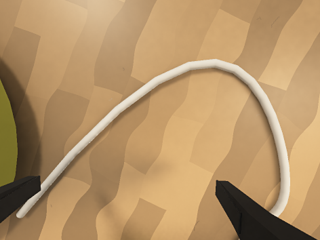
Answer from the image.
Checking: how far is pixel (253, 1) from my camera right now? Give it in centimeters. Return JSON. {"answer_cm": 13.5}
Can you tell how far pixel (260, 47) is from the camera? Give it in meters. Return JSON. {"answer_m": 0.138}
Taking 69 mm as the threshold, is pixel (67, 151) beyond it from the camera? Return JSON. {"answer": true}
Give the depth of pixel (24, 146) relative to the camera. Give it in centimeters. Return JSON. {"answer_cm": 15.3}
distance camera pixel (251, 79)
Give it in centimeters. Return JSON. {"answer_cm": 13.4}
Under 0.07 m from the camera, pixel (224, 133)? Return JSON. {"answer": false}
